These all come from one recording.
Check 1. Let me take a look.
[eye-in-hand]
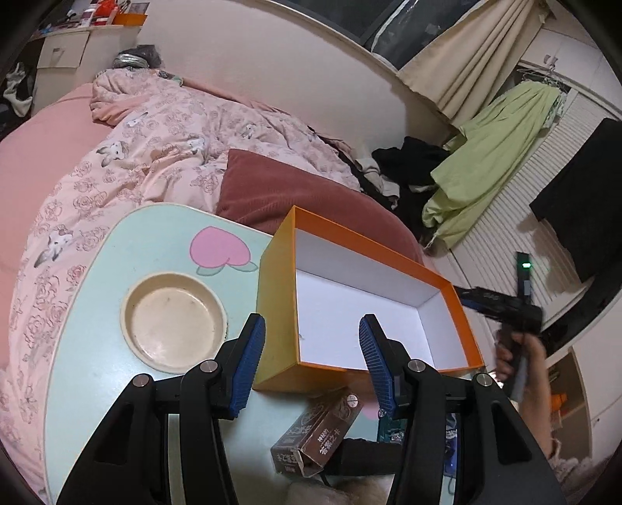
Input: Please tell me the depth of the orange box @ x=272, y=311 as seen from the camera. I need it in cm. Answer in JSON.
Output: {"value_cm": 15.4}
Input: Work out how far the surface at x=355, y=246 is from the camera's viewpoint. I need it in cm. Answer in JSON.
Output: {"value_cm": 22.7}
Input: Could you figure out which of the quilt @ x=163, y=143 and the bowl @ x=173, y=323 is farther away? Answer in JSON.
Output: {"value": "quilt"}
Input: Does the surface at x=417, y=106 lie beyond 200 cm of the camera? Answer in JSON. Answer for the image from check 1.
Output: {"value": false}
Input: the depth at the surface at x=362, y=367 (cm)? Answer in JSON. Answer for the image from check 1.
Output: {"value_cm": 20.7}
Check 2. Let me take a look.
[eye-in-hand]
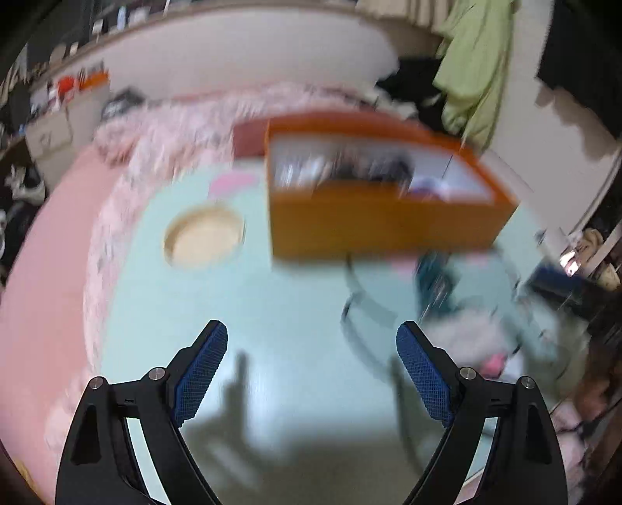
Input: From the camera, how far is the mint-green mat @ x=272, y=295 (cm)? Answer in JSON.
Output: {"value_cm": 16.9}
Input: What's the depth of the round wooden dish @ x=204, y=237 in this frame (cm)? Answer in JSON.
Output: {"value_cm": 20.8}
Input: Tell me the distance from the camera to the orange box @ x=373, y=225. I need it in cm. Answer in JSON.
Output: {"value_cm": 16.5}
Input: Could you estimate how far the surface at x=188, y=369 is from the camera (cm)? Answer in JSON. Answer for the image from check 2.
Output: {"value_cm": 7.1}
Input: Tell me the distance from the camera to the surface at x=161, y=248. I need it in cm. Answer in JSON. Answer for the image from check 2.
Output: {"value_cm": 18.7}
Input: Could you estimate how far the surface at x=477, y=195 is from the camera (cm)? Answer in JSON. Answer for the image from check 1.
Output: {"value_cm": 82.6}
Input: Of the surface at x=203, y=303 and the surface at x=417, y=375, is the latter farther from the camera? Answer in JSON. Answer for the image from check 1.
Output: {"value": false}
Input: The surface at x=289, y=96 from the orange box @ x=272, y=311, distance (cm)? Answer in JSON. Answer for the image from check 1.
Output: {"value_cm": 120.6}
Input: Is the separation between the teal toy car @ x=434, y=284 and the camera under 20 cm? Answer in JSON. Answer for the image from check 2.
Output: {"value": true}
